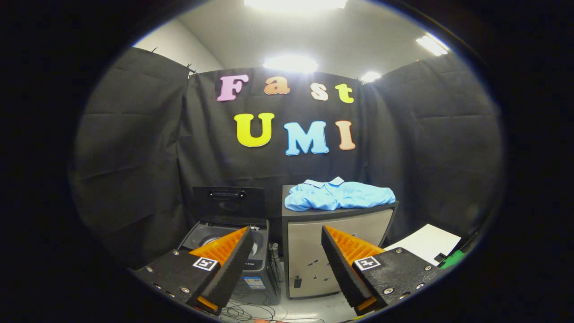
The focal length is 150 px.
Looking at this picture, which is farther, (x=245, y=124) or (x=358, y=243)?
(x=245, y=124)

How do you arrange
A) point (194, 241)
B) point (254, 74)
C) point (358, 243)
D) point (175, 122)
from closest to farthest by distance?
1. point (358, 243)
2. point (194, 241)
3. point (175, 122)
4. point (254, 74)

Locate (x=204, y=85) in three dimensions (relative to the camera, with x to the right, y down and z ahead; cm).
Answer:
(-73.0, -79.4, 89.0)

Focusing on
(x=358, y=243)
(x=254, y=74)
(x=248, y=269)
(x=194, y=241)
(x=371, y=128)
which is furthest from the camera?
(x=371, y=128)

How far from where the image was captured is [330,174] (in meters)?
1.226

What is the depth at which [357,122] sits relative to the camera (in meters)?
1.265

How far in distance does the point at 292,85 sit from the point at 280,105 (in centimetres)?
28.6

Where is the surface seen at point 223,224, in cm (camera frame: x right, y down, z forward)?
(-34.9, 34.1, 64.8)

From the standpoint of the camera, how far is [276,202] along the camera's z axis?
1163mm

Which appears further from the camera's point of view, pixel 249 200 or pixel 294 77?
pixel 294 77

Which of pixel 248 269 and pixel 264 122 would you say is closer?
pixel 248 269

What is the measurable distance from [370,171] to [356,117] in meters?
0.614

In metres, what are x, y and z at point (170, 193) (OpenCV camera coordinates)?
(-0.878, 0.215, 0.792)

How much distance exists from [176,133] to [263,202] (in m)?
0.930

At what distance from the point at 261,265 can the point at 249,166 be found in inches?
33.96

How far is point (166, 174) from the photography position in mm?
764

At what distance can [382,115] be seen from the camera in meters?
1.110

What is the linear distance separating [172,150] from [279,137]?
2.865 ft

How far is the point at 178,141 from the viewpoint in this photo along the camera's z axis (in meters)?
0.880

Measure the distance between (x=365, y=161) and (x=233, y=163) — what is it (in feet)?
3.856

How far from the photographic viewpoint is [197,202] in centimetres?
62.4

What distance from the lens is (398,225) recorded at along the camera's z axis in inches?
35.60

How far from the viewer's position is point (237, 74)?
101.9cm
